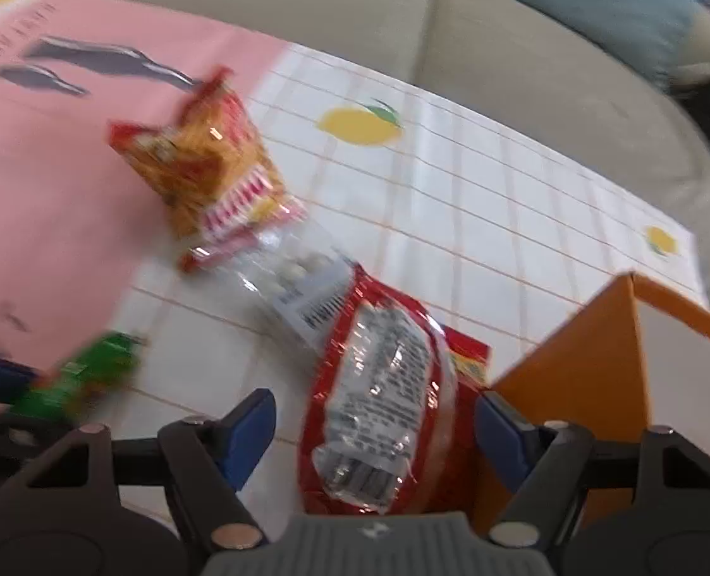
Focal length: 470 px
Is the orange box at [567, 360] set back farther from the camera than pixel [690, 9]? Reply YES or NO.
NO

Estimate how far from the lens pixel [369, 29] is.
0.490 m

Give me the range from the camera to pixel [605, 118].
0.553 m

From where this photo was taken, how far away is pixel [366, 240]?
0.283 m

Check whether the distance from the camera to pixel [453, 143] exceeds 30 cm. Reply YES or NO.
YES

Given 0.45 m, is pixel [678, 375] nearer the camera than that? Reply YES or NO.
YES

